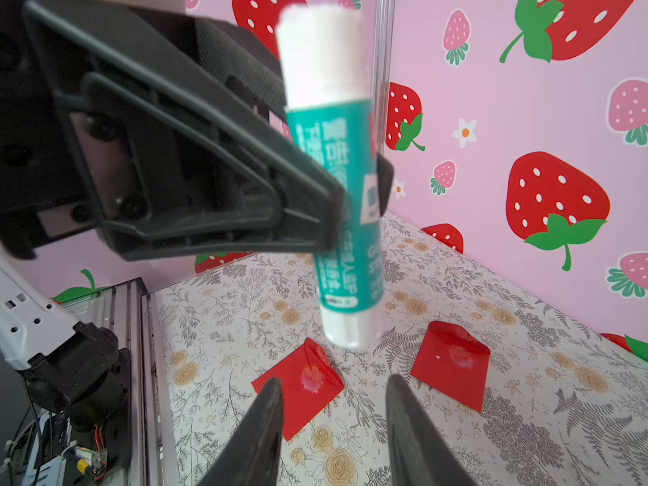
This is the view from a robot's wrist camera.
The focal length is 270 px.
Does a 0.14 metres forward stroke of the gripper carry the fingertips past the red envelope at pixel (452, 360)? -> nope
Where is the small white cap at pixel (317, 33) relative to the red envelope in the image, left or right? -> left
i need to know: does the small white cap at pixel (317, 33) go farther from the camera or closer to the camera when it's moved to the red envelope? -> farther
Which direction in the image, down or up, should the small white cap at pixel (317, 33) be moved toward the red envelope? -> down
